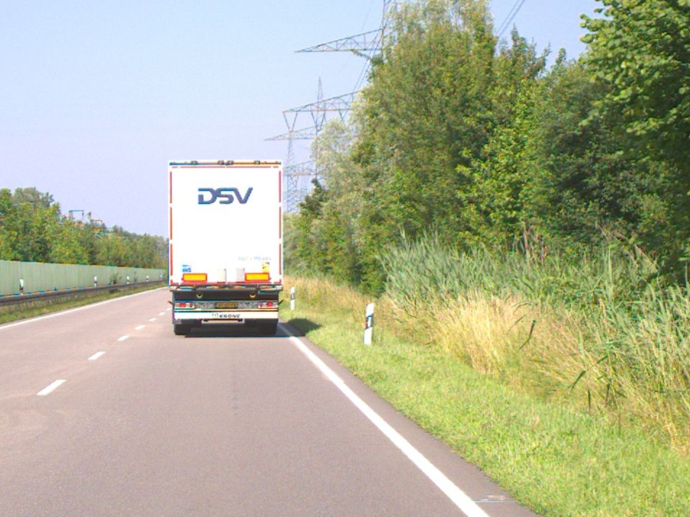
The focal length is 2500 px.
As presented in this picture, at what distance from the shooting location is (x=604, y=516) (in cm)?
1448

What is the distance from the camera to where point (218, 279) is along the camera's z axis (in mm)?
55171

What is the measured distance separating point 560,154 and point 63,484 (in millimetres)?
31591

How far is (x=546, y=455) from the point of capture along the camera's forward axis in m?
18.8

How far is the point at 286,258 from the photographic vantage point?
5514cm

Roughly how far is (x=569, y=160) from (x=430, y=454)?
90.5 ft

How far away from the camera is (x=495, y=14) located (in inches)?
2795

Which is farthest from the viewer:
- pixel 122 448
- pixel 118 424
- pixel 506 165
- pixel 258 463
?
pixel 506 165

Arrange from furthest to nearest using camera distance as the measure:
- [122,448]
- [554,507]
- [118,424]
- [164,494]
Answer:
[118,424] → [122,448] → [164,494] → [554,507]

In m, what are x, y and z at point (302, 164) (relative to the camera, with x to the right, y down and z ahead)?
(-0.94, -2.08, 55.38)

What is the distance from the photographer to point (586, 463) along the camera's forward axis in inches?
693

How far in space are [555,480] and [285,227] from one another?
38.4 meters

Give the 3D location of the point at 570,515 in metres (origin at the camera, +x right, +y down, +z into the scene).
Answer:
(1.37, 1.55, 15.15)

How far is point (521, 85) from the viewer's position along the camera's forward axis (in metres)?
67.2

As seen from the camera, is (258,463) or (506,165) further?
(506,165)

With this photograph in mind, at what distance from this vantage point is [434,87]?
76040 mm

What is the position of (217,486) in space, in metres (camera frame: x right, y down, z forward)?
(-0.90, 1.60, 17.65)

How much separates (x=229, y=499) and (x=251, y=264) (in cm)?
3855

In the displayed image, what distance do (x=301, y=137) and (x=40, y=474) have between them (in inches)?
1452

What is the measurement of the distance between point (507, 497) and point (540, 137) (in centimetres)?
4070

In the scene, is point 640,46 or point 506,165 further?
point 506,165

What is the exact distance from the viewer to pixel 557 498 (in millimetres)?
16163

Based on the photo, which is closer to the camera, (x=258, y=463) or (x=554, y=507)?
(x=554, y=507)
